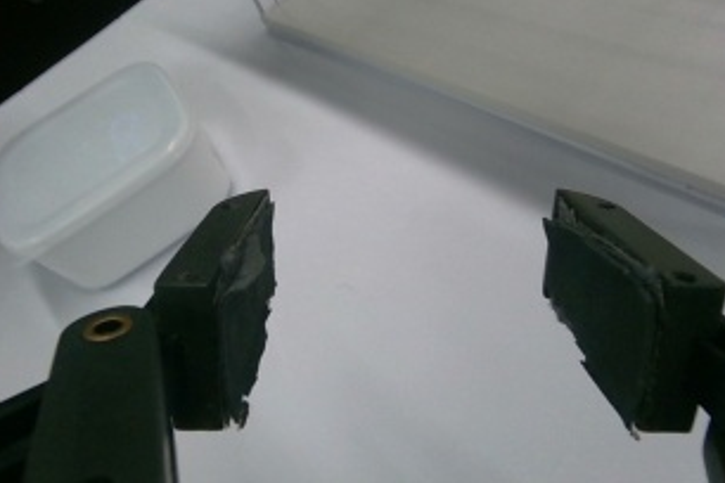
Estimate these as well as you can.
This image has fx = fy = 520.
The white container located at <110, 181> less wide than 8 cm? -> no
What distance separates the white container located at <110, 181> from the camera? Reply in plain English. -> The estimated depth of the white container located at <110, 181> from the camera is 0.273 m.
